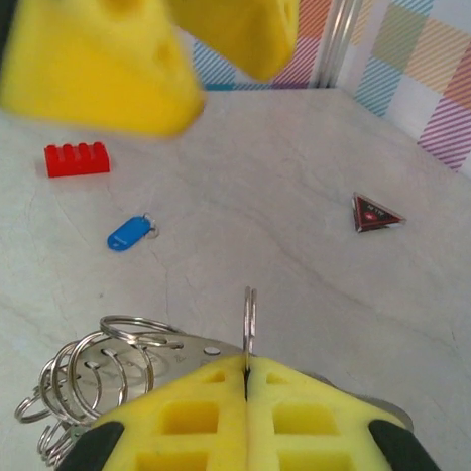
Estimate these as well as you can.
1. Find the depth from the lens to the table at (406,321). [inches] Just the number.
13.8
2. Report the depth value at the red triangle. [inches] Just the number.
18.0
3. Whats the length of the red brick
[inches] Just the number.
2.5
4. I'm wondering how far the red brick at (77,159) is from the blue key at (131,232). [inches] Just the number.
4.7
